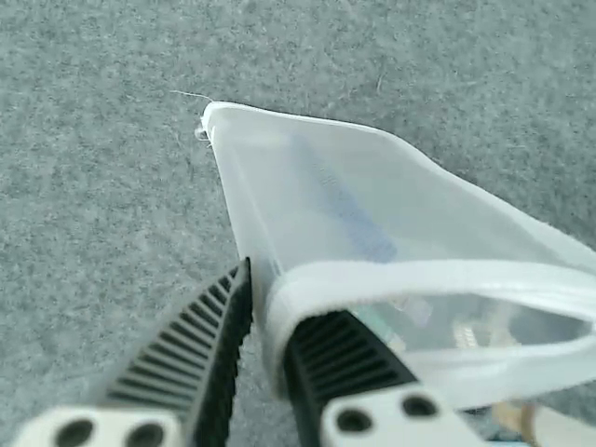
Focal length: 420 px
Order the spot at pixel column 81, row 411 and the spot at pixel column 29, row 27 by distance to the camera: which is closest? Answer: spot at pixel column 81, row 411
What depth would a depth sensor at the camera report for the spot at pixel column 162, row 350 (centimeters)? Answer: 9.0
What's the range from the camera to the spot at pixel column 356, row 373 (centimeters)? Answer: 8.5
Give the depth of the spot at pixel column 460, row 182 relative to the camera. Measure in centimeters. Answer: 28.8
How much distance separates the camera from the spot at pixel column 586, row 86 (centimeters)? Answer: 30.3
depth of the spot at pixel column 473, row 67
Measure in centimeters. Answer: 29.6
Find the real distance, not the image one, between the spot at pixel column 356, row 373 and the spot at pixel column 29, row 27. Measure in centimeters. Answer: 30.9
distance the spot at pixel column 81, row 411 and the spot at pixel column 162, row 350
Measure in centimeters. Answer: 2.0
